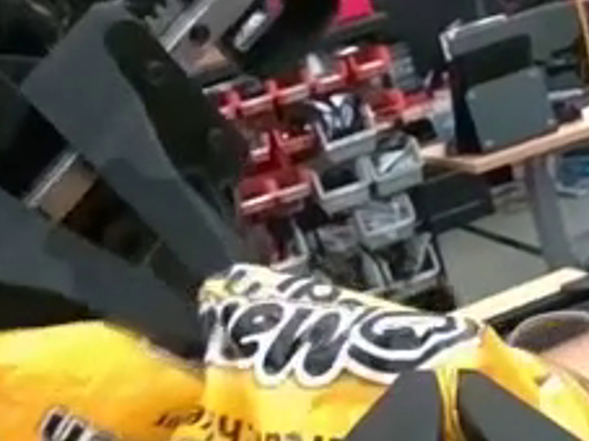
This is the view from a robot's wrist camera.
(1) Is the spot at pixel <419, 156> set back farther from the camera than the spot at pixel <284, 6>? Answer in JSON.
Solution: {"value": true}
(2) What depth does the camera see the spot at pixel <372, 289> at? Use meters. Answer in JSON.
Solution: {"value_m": 2.36}
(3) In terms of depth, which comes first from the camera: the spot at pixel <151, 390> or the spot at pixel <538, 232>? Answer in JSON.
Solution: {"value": "spot at pixel <151, 390>"}
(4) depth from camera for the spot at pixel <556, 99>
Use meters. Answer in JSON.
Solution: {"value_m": 2.43}
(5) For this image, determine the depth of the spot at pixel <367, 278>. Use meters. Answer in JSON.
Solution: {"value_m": 2.36}
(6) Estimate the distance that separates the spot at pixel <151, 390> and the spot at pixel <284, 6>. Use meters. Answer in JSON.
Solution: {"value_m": 0.14}
